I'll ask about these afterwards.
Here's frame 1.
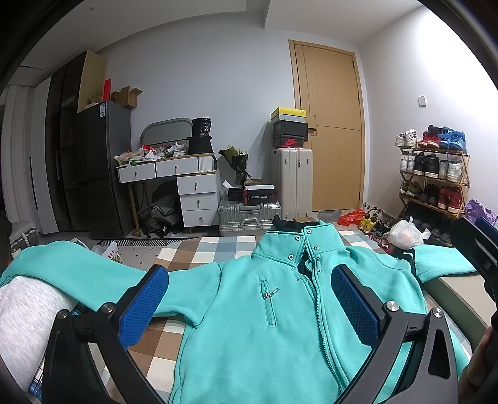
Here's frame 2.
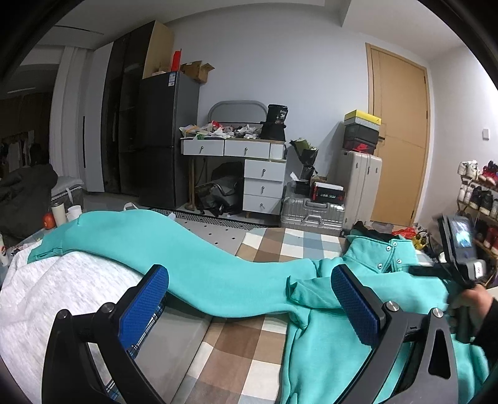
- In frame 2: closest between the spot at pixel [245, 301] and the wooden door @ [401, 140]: The spot at pixel [245, 301].
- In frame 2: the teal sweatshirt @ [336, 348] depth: 0.22 metres.
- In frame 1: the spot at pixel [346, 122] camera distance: 1.89 metres.
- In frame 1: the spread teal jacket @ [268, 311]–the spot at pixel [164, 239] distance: 1.52 metres.
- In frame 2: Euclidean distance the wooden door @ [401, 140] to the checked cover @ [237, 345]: 2.36 metres.
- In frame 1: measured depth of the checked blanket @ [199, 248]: 0.57 metres.
